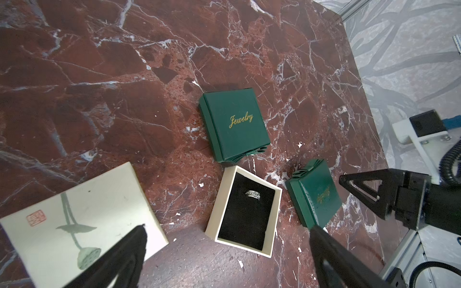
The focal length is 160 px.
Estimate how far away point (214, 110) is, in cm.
20.5
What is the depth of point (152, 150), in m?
0.194
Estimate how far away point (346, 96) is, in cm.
47.8
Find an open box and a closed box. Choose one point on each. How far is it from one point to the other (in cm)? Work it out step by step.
Open box: at (222, 202), depth ~ 20.1 cm
Closed box: at (235, 124), depth ~ 21.8 cm
Difference across the image ~ 9.3 cm
Depth difference = 21.8 - 20.1 = 1.7 cm
Distance = sqrt(difference across the image**2 + depth difference**2) = sqrt(9.3**2 + 1.7**2) = 9.5 cm
